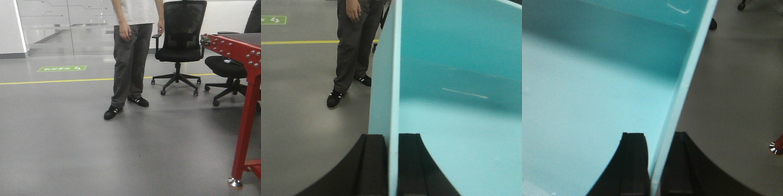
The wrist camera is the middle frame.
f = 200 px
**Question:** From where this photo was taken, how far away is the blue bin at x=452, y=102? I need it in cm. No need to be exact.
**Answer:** About 25 centimetres.

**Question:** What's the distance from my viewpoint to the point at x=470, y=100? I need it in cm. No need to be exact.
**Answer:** Around 25 centimetres.

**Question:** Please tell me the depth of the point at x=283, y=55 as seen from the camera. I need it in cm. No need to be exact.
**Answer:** The depth is 201 centimetres.

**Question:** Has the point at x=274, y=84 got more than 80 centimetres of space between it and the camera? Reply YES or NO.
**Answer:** YES

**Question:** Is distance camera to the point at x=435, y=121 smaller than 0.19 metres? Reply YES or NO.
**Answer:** NO

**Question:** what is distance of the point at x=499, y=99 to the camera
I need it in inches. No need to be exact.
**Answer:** About 10 inches from the camera.

